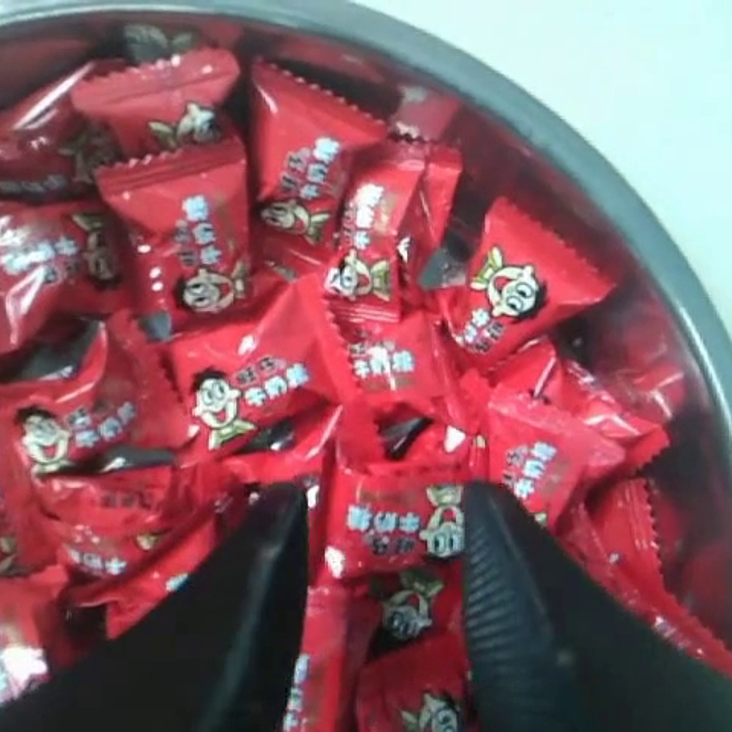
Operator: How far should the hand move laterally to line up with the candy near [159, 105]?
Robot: Left 1.7 in
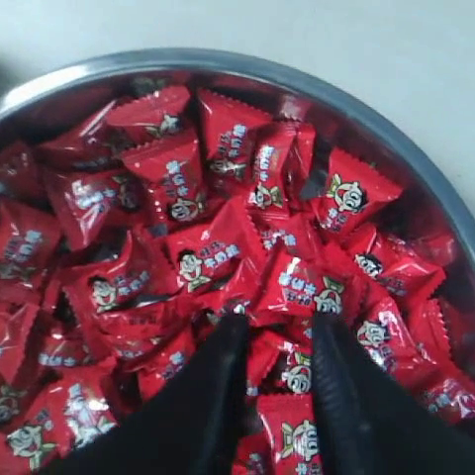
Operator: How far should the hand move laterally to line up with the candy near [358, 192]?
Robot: Right 1.2 in
